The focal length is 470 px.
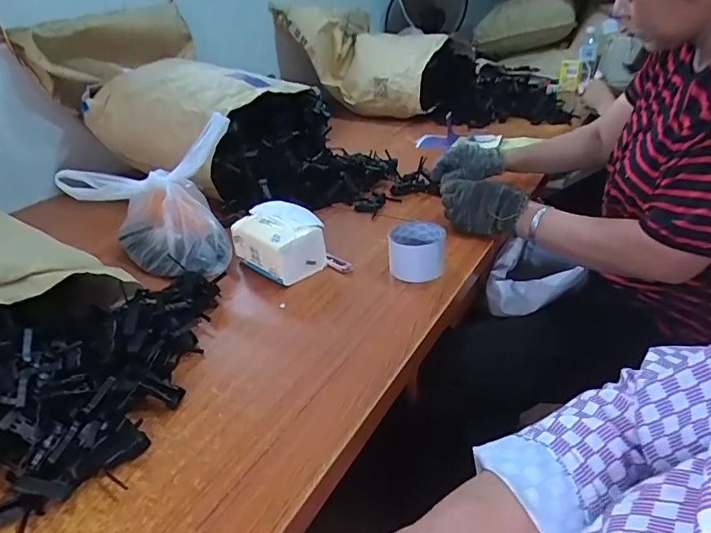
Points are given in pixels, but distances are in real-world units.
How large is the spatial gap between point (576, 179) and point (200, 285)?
3.336 feet

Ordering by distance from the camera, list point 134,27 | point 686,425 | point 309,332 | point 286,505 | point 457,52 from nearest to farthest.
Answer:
point 686,425 < point 286,505 < point 309,332 < point 134,27 < point 457,52

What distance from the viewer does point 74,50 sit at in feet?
3.334

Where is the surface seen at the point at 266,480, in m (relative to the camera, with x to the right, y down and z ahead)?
(-0.082, 0.196, 0.427)

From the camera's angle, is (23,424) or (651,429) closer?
(651,429)

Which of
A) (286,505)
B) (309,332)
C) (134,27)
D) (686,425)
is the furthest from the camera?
(134,27)

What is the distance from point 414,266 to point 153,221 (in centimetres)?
44.5

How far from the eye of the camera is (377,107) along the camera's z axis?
5.020ft

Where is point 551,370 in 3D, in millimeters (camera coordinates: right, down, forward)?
(303, 161, 722)

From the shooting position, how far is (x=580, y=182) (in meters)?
1.244

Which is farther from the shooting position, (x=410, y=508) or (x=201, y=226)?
(x=410, y=508)

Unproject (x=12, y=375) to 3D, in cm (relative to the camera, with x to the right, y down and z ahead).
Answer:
(-31.4, 10.0, 42.9)

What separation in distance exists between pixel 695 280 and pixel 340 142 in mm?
1158

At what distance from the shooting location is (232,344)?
0.591 metres

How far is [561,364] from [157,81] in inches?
37.82

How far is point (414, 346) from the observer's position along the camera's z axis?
1.849 feet

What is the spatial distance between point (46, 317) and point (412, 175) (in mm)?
709

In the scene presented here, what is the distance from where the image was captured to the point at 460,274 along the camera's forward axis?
0.711 meters

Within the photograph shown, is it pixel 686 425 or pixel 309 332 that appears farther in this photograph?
pixel 309 332

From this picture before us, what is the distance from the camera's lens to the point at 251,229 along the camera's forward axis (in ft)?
2.345

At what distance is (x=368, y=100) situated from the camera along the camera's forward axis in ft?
4.965

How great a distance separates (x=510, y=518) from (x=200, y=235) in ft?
2.007

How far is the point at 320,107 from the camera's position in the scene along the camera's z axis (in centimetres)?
113.0
